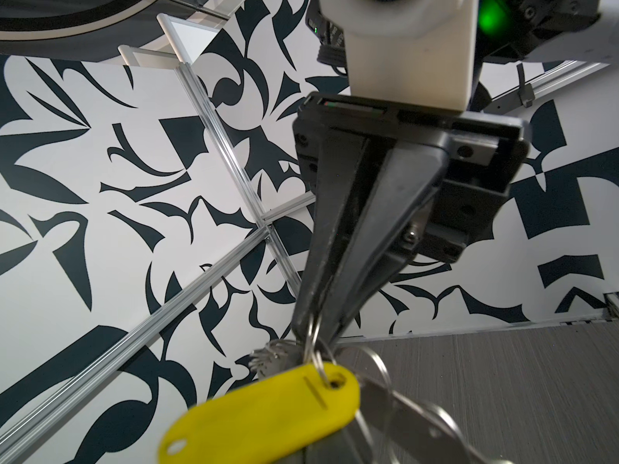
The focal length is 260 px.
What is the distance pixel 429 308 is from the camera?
2.462 feet

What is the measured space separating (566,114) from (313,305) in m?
0.65

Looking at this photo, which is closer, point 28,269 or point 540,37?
point 540,37

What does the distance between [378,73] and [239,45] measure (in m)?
0.73

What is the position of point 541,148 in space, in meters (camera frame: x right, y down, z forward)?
(0.454, -0.154, 0.518)

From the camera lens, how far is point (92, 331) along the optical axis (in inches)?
17.57

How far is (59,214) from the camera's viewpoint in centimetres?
44.3

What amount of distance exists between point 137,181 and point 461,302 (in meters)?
0.85

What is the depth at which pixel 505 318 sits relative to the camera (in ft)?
2.22

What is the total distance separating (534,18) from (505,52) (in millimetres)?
25

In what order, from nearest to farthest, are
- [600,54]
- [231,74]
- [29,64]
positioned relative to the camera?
[600,54], [29,64], [231,74]

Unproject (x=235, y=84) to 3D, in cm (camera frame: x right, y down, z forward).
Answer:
(-21.0, -39.2, 71.5)

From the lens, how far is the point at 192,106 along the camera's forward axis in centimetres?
75.0

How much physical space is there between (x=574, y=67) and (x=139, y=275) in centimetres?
87.8

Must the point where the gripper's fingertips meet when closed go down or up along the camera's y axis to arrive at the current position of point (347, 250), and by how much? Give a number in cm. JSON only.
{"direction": "up", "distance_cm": 4.1}

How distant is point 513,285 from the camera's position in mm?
639

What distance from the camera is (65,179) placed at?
0.46 metres

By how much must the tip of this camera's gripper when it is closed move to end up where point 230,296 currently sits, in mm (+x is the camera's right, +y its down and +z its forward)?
(-210, 115, 604)

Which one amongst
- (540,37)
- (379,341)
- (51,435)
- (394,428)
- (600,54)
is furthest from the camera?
(379,341)

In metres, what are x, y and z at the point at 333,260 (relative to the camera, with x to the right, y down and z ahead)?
(0.009, 0.010, 0.099)

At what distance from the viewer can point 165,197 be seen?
0.61m

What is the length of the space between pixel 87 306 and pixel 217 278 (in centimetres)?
25.3

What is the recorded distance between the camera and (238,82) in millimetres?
708

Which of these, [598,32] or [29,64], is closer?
[598,32]

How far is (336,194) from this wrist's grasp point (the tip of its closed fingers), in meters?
0.06

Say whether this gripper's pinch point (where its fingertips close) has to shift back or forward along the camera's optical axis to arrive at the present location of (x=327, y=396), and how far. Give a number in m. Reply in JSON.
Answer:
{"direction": "back", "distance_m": 0.030}
